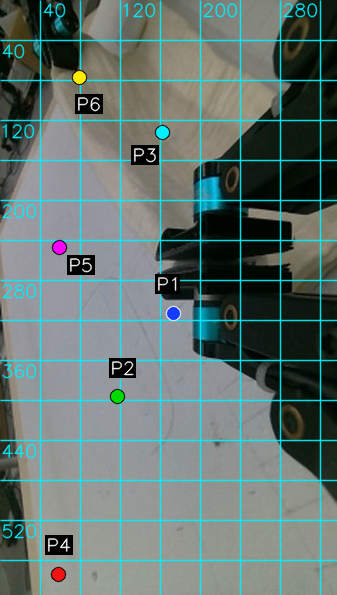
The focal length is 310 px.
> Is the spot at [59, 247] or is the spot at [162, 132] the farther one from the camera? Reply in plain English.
the spot at [59, 247]
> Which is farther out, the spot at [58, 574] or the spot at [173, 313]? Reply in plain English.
That's the spot at [58, 574].
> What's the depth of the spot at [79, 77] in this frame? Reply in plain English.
Its depth is about 25.0 centimetres.
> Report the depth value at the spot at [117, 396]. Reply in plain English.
About 23.1 centimetres from the camera.
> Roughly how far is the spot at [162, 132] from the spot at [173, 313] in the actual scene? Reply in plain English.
Estimated: 14.0 centimetres.
